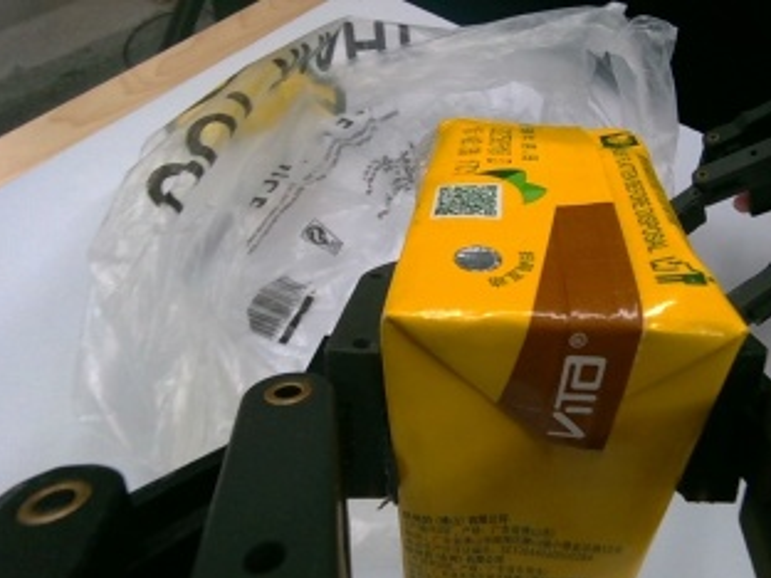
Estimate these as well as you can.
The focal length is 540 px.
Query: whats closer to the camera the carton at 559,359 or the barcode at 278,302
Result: The carton is closer.
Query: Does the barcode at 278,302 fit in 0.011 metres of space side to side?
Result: No
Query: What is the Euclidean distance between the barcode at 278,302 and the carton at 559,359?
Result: ~23.6 centimetres
